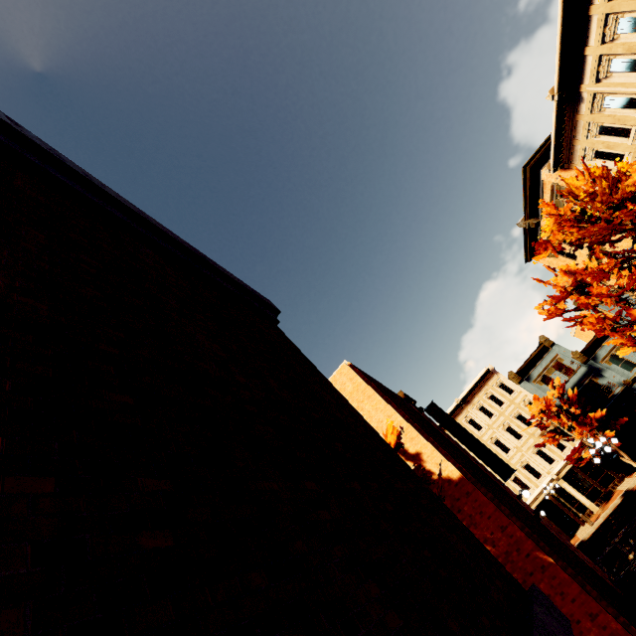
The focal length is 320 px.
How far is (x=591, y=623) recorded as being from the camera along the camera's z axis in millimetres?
7742

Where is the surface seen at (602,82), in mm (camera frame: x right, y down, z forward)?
(13360, -11028, 14922)

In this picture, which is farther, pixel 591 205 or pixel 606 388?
pixel 606 388

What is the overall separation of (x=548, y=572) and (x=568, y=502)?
1036 inches

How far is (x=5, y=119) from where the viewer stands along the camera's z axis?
386cm

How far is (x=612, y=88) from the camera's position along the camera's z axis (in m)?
14.7

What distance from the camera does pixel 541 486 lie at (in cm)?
2875

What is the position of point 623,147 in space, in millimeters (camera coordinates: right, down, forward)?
(15825, -8826, 16469)

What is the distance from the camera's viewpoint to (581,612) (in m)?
7.89

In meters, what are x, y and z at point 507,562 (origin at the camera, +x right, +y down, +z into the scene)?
(5.32, 6.88, 8.94)

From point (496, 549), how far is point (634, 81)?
1994 cm

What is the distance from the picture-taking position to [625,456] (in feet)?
83.5

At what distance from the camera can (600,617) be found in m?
7.71

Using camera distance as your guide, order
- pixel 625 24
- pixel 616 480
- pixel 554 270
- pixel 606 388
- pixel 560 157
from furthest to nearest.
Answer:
pixel 606 388 → pixel 616 480 → pixel 554 270 → pixel 560 157 → pixel 625 24

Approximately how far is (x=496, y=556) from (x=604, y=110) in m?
20.6

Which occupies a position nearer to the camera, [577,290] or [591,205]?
[591,205]

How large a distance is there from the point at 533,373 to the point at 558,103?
25.0 meters

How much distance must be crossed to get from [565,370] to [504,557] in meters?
27.7

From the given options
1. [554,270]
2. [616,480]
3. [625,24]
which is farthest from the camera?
[616,480]

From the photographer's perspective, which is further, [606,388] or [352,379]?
[606,388]

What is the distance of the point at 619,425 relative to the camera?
86.0 feet

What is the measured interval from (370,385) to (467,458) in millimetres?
6806

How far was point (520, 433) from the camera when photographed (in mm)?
31281
